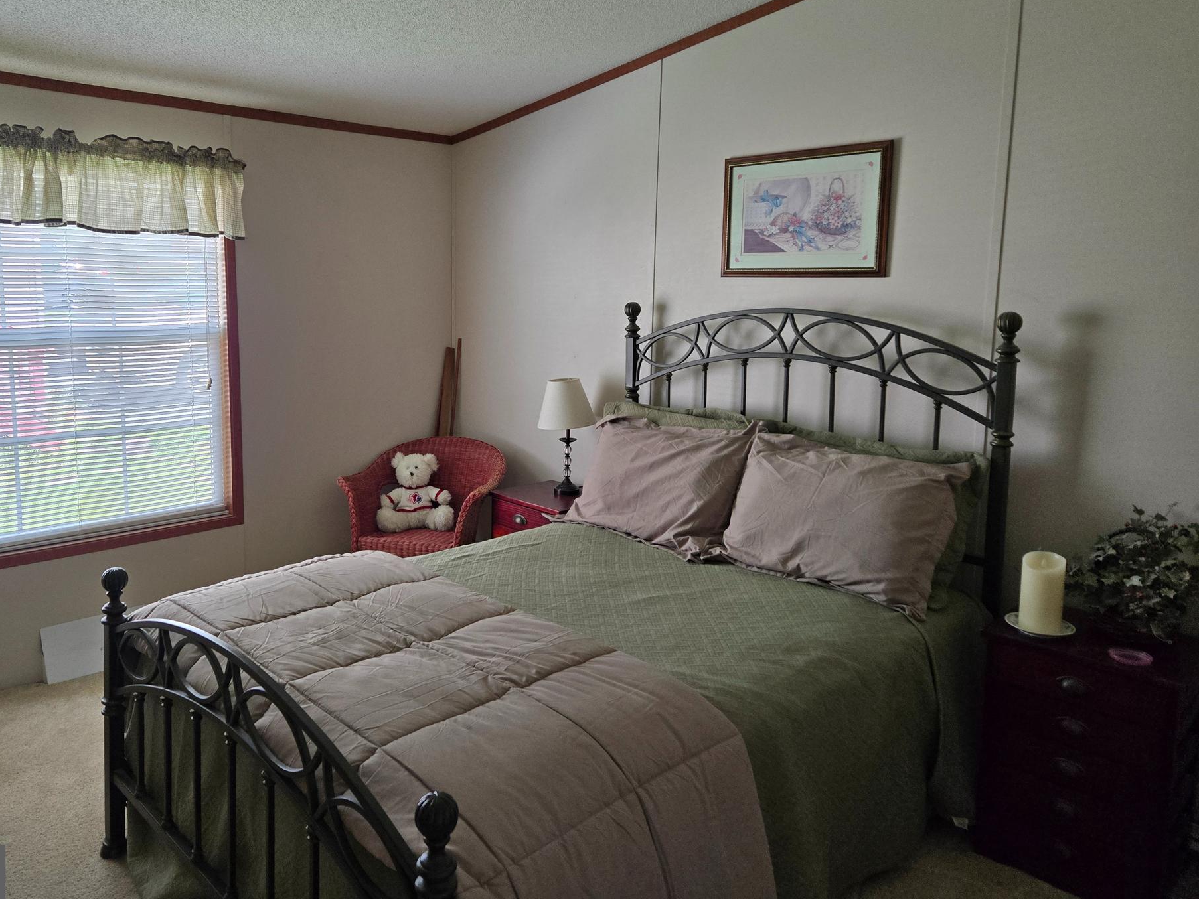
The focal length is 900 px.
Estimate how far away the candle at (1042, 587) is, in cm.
226.8
